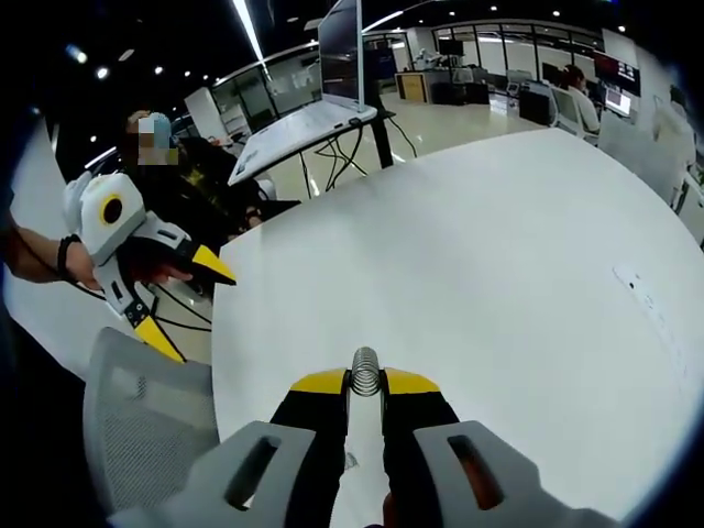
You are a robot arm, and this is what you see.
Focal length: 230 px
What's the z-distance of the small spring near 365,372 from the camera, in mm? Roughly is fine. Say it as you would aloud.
One hundred twelve millimetres
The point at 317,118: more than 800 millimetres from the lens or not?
No
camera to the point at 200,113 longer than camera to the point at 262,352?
Yes
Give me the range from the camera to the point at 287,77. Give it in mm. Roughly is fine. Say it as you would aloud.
Three thousand five hundred twenty-four millimetres
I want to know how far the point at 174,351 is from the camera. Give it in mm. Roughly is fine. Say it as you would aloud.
One hundred twenty-eight millimetres
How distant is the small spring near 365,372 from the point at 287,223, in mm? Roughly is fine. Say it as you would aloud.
Three hundred sixty-seven millimetres
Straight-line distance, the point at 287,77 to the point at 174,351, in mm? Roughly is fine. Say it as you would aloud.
Five thousand five hundred fifty-eight millimetres
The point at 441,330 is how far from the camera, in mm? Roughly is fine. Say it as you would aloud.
Two hundred twenty-two millimetres
